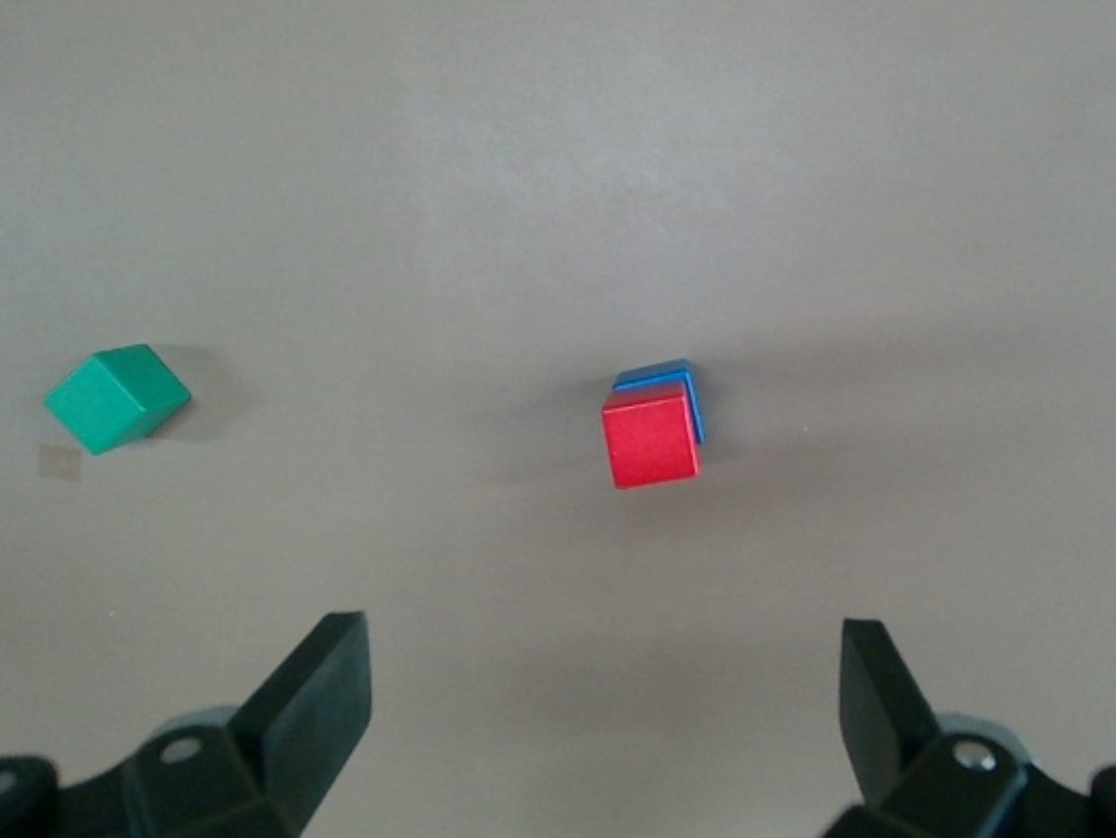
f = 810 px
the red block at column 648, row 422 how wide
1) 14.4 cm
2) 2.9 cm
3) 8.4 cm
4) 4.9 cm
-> 4
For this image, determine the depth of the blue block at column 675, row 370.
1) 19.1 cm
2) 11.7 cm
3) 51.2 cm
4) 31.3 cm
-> 3
